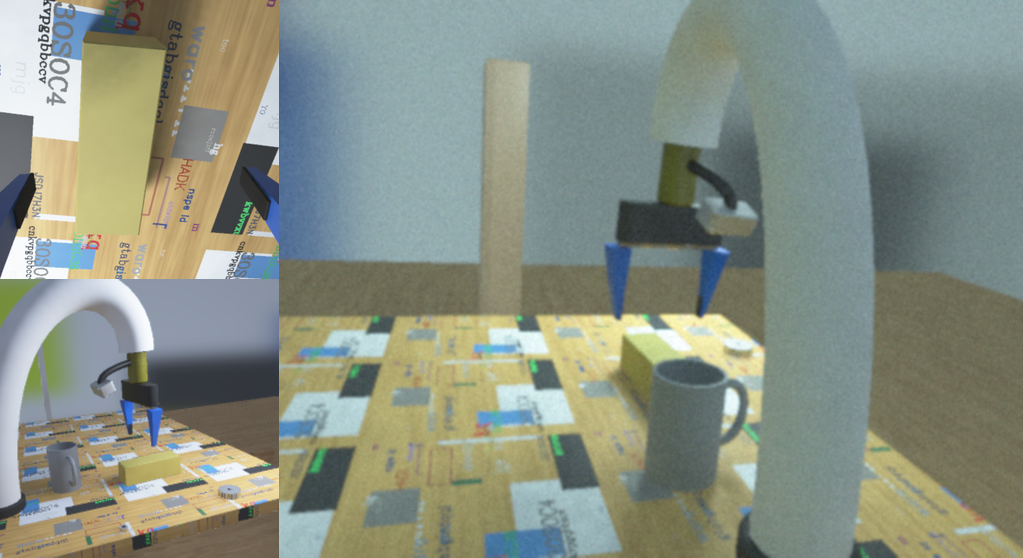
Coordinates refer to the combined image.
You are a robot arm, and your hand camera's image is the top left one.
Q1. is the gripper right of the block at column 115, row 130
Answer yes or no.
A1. yes

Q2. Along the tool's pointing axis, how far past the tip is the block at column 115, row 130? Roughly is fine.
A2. 4 cm

